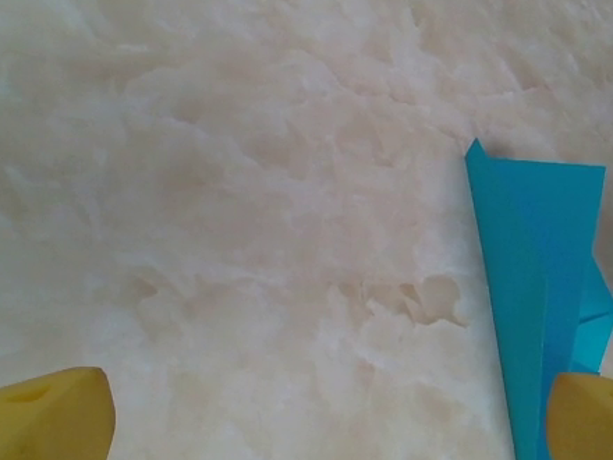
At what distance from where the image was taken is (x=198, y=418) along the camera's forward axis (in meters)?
0.217

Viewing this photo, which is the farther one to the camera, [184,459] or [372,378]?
[372,378]

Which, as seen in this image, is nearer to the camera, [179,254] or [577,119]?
[179,254]

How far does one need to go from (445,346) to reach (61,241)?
18.7 cm

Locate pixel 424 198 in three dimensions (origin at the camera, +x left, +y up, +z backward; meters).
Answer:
(-0.066, 0.018, -0.304)

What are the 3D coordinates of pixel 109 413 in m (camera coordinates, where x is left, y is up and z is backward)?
(0.034, -0.032, -0.099)

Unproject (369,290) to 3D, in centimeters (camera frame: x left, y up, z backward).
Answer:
(-3.1, -2.9, -27.0)

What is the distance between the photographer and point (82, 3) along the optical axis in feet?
0.785

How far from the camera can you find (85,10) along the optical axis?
0.239 metres

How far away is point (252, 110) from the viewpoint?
266mm

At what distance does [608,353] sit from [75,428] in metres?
0.345

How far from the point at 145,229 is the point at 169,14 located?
4.22 inches

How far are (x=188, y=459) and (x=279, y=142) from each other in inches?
5.67

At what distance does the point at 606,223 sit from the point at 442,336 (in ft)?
0.597

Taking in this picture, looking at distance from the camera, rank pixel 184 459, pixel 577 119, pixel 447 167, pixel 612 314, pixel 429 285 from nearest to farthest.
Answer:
pixel 184 459
pixel 429 285
pixel 447 167
pixel 612 314
pixel 577 119

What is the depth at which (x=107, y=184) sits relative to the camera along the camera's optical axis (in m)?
0.224

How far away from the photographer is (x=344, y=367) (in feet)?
0.829

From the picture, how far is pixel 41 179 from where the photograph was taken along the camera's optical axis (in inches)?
8.36

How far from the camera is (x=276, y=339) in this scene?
241mm

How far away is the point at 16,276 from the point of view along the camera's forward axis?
20.0 cm

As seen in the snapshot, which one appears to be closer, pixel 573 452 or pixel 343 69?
pixel 573 452

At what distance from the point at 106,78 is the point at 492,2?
0.949 feet

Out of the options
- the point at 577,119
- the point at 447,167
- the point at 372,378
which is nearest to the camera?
the point at 372,378
